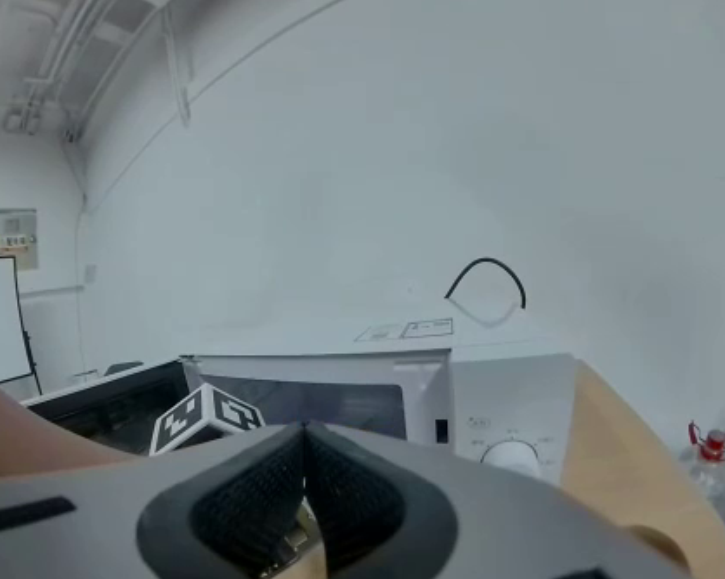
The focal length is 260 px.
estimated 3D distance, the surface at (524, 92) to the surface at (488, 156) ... 0.22 metres.
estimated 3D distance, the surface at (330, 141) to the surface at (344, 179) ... 0.14 metres.
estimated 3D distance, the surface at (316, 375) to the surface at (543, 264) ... 0.63 metres.
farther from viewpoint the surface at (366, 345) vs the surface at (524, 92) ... The surface at (524, 92).
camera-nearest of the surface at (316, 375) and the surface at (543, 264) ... The surface at (316, 375).
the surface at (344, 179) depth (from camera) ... 0.73 metres.
